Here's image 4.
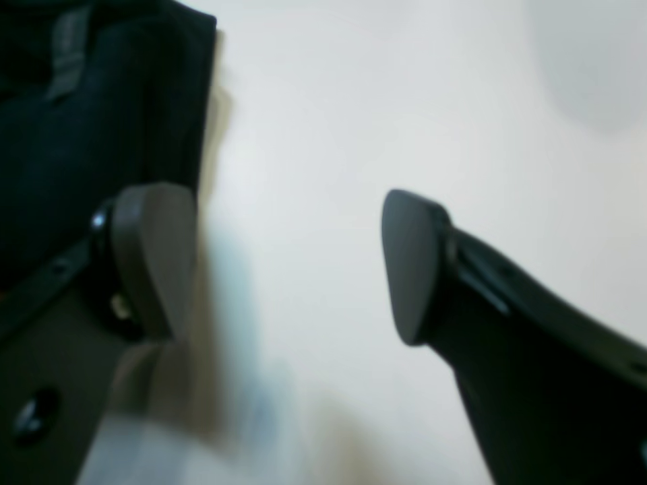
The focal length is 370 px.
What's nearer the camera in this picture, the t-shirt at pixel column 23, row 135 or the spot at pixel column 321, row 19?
The t-shirt at pixel column 23, row 135
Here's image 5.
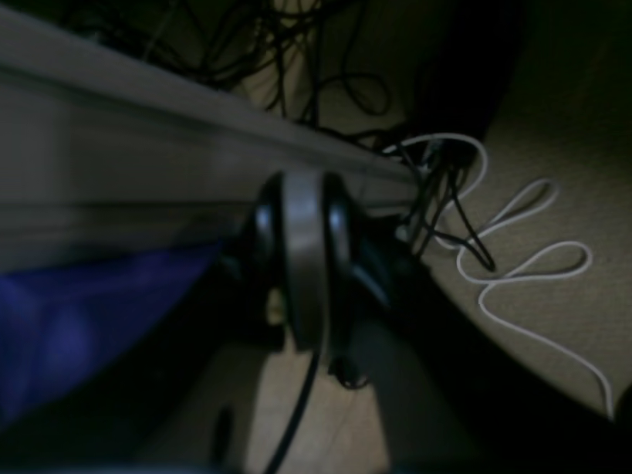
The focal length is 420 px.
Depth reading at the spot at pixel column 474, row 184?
~27.6 in
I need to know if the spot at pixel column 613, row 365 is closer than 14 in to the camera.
Nope
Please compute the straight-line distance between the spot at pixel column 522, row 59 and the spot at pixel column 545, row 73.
~1.6 in
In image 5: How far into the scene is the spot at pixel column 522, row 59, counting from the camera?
~25.9 in
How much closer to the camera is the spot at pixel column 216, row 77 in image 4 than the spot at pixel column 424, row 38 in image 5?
19.2 in
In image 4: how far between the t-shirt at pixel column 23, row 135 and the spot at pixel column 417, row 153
~7.9 in
